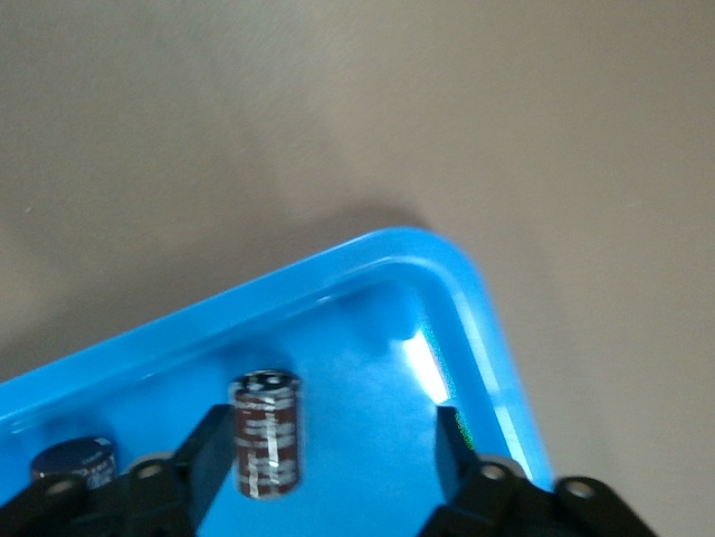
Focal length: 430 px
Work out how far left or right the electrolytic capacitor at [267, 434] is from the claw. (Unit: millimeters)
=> left 27 mm
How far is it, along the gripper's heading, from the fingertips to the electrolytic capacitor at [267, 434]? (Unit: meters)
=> 0.006 m
